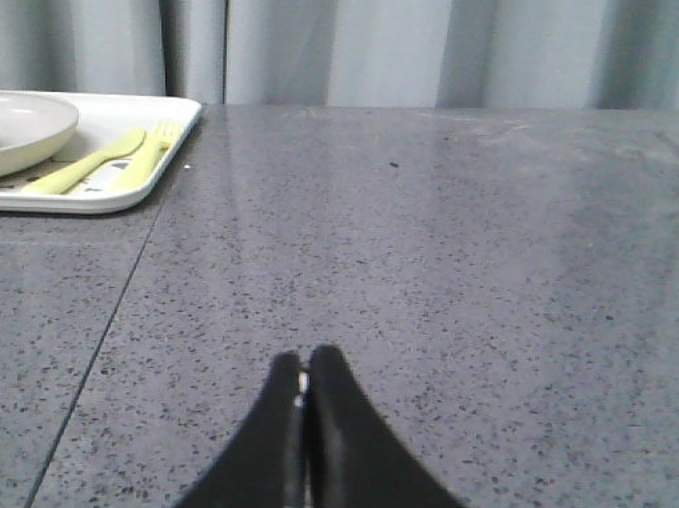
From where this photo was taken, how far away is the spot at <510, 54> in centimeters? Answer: 72.7
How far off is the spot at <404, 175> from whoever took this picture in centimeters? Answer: 50.4
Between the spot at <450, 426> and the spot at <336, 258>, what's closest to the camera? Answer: spot at <450, 426>
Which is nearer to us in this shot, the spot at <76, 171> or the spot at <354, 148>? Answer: spot at <76, 171>
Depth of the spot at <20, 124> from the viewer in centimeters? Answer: 54.6
